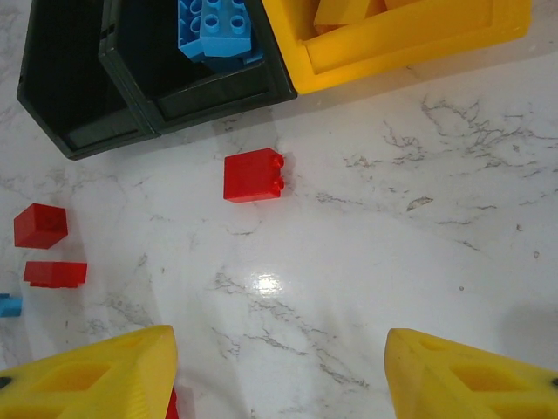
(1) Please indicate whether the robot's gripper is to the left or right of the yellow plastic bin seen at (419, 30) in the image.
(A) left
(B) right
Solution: (A) left
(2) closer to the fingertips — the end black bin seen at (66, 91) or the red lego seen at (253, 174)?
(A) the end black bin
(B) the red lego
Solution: (B) the red lego
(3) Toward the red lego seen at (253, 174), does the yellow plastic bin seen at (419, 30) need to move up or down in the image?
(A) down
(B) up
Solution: (A) down
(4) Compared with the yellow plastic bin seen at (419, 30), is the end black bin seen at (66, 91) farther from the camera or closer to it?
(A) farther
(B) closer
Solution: (A) farther
